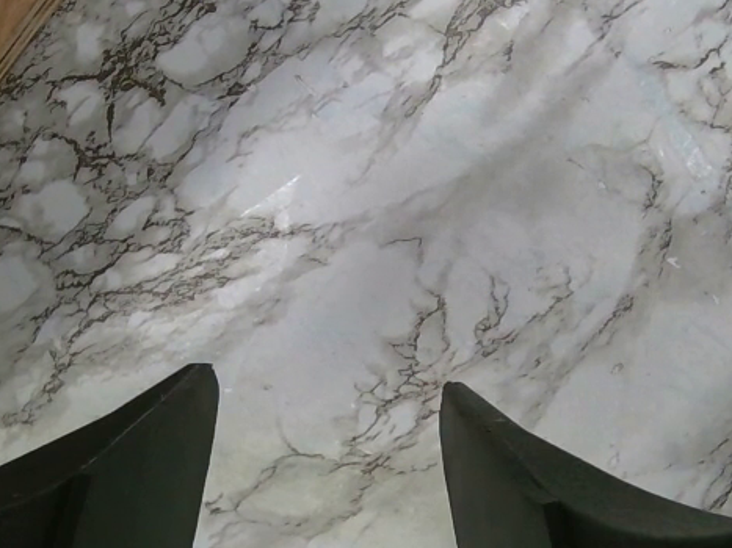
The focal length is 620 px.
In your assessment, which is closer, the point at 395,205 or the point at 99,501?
the point at 99,501

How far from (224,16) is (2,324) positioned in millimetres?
165

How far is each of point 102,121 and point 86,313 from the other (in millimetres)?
83

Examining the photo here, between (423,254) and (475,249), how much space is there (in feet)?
0.07

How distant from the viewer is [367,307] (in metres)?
0.27

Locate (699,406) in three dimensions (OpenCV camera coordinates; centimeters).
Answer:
(15.0, 6.0, 27.6)

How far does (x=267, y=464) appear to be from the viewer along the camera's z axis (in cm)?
27.5

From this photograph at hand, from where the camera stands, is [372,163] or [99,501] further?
[372,163]

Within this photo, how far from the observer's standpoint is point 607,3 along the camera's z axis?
0.845 ft

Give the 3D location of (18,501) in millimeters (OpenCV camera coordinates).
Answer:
(-41, 27, 68)

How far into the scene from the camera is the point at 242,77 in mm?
257

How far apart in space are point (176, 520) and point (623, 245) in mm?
221

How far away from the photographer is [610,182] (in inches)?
10.43

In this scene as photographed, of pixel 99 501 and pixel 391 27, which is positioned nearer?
pixel 99 501

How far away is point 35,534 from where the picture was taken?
6.3 centimetres

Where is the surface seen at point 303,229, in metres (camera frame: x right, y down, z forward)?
(-0.027, -0.019, 0.264)

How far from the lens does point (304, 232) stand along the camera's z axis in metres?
0.26

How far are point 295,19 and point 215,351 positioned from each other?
0.470 feet

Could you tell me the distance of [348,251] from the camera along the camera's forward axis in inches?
10.46

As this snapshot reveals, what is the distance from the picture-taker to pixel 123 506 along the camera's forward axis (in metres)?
0.09
